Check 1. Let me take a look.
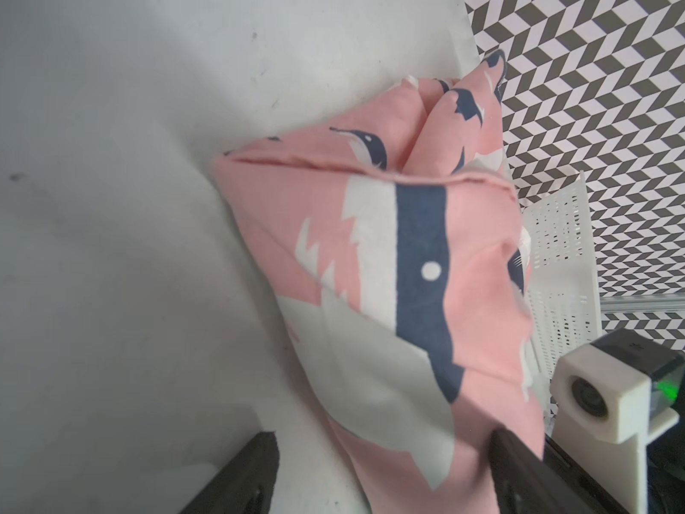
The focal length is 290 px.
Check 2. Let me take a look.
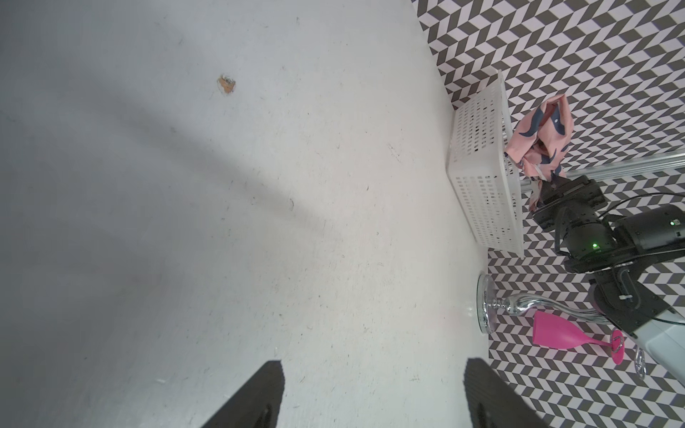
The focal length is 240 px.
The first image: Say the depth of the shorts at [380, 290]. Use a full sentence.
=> From the lens, the shorts at [380, 290] is about 7.5 centimetres away.
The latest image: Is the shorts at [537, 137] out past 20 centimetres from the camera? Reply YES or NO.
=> YES
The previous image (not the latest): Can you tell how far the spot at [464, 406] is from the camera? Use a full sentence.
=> Seen from the camera, the spot at [464, 406] lies at a depth of 8.1 centimetres.
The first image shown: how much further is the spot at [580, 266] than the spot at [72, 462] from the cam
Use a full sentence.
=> The spot at [580, 266] is farther from the camera than the spot at [72, 462] by 31.1 centimetres.
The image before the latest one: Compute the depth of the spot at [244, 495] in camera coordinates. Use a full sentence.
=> The camera is separated from the spot at [244, 495] by 6.9 centimetres.
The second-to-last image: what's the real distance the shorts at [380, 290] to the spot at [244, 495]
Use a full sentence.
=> The shorts at [380, 290] and the spot at [244, 495] are 5.7 centimetres apart.
